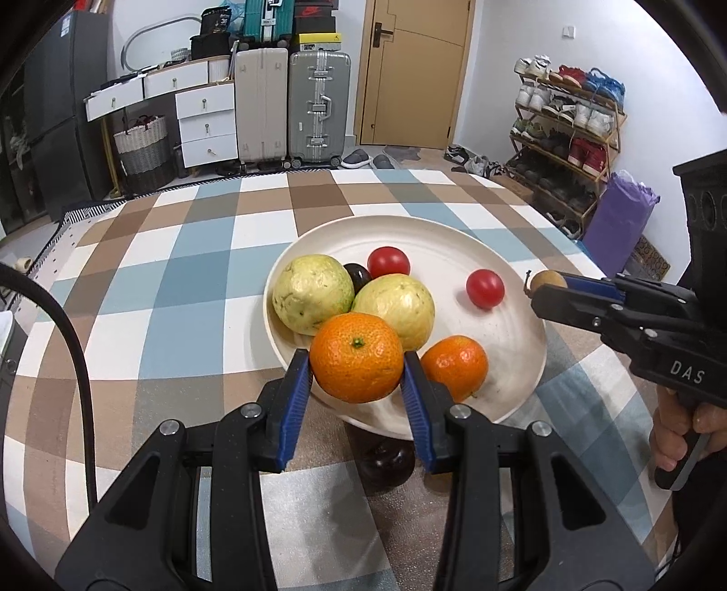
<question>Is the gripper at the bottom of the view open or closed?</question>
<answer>Closed around an orange</answer>
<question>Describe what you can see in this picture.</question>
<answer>A gripper holds an orange above a pale plate of fruit on a checked tablecloth, while a second hand-held gripper on the right holds a small brown round item, with suitcases, a door and a shoe rack behind.</answer>
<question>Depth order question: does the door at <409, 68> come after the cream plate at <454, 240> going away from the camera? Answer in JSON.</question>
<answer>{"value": true}</answer>
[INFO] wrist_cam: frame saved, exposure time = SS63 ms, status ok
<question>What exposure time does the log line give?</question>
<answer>SS63 ms</answer>
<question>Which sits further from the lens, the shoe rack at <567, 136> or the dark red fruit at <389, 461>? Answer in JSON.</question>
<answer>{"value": "shoe rack"}</answer>
